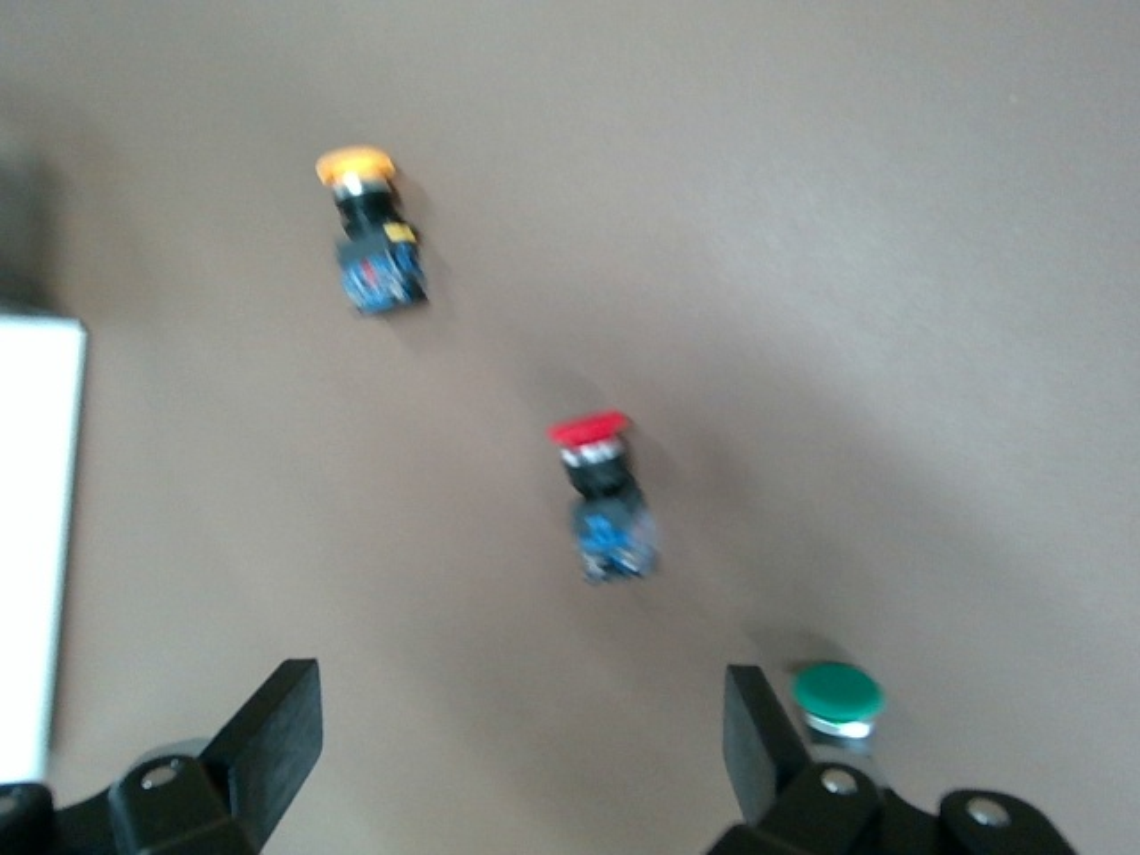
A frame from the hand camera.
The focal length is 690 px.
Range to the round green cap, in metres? About 0.315 m.
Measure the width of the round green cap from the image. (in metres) About 0.039 m.
